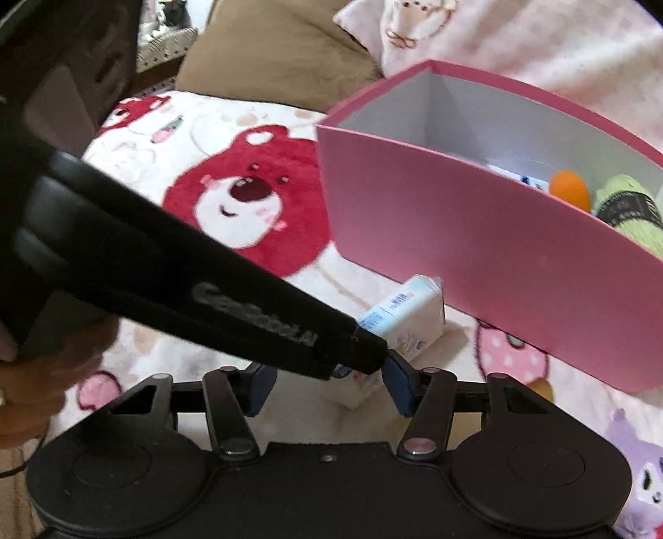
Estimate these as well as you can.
Is it the surface at x=242, y=424 or the surface at x=151, y=136 that's closer to the camera? Answer: The surface at x=242, y=424.
depth from camera for the surface at x=520, y=151 Answer: Close to 24.5 centimeters.
Is the surface at x=227, y=143 at a shallower depth than the surface at x=349, y=270? Answer: no
How far from the camera would you say the surface at x=477, y=47 is? Answer: The surface at x=477, y=47 sits about 22.6 centimeters away.
what is distance of the surface at x=207, y=142 to the camera Answer: That's 38.9 centimeters.
